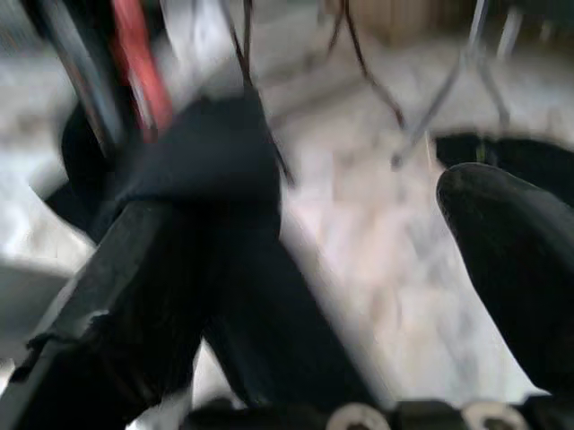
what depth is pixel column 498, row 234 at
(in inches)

2.9 in

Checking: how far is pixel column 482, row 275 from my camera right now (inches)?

3.2 in

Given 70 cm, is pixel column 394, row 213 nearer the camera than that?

no

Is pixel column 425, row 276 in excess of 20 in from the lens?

yes

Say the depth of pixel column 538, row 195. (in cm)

7.3 cm

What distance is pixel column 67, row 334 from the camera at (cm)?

5.9 cm

